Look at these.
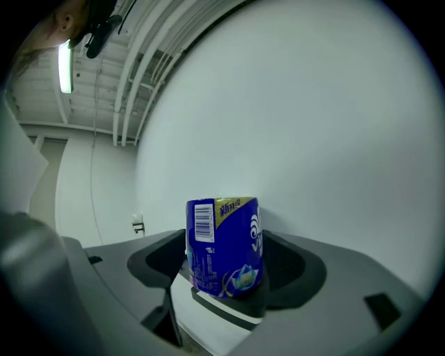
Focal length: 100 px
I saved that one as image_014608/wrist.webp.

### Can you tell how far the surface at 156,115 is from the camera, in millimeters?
843

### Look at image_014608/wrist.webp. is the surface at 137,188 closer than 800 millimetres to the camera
No

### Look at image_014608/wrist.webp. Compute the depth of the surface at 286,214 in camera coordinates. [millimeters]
130

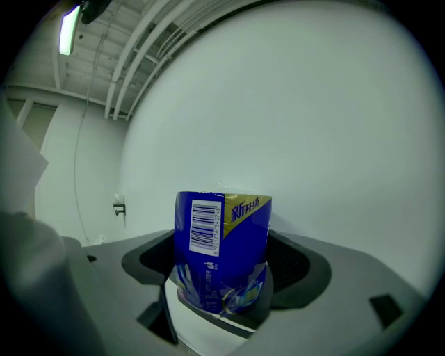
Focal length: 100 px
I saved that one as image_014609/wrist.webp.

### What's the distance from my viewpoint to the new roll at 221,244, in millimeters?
59

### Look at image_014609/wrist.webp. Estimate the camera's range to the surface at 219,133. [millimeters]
206

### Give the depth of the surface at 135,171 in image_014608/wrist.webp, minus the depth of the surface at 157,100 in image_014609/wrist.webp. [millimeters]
1071

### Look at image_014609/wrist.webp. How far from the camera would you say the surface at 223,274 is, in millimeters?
54

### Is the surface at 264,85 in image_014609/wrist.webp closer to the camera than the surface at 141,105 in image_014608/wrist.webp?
Yes

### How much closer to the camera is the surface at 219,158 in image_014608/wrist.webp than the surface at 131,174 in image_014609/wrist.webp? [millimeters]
391

